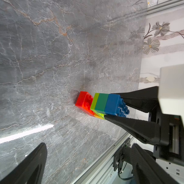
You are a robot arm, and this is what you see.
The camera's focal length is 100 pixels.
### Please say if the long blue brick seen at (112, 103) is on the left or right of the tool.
Right.

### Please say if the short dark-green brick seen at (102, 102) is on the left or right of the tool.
Right.

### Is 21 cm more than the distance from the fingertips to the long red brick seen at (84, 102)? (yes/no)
Yes.

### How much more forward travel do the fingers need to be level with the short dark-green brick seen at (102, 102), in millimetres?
96 mm.

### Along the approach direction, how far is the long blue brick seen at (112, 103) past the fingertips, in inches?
3.3 in.

